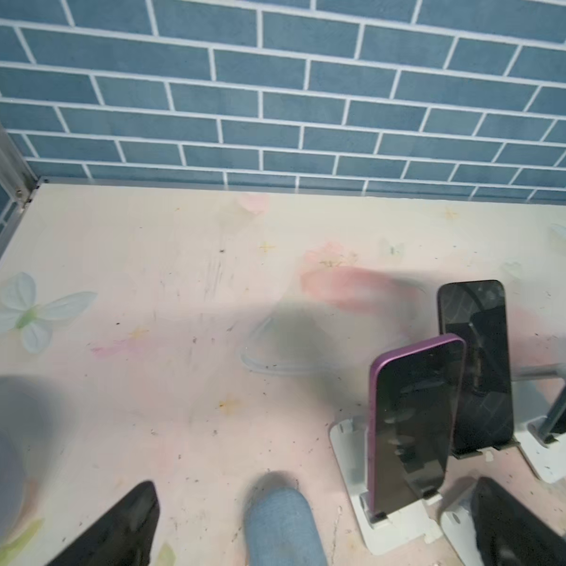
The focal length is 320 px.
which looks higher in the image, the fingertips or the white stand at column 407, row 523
The fingertips
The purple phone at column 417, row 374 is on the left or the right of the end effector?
Right
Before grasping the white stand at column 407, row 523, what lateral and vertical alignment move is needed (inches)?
Right: 3.7 inches and down: 8.5 inches
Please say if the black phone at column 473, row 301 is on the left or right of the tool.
Right
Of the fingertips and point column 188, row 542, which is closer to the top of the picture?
The fingertips
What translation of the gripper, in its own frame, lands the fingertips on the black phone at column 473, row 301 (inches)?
Right: 6.1 inches, down: 1.6 inches and forward: 8.1 inches
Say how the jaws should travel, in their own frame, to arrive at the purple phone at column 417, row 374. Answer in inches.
Right: 2.8 inches, down: 1.7 inches and forward: 4.2 inches
